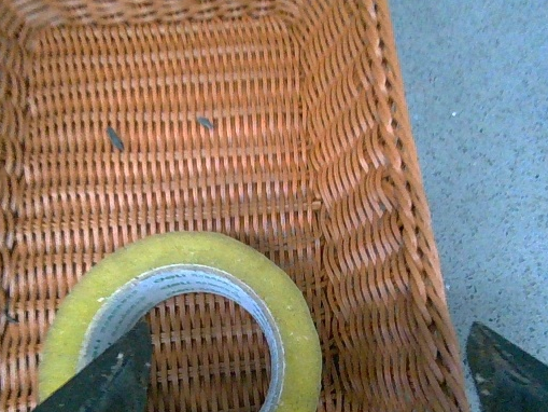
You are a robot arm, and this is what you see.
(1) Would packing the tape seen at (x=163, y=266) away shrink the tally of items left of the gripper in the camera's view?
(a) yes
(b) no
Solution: (a) yes
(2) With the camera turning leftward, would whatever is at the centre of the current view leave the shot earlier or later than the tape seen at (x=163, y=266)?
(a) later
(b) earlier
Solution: (b) earlier
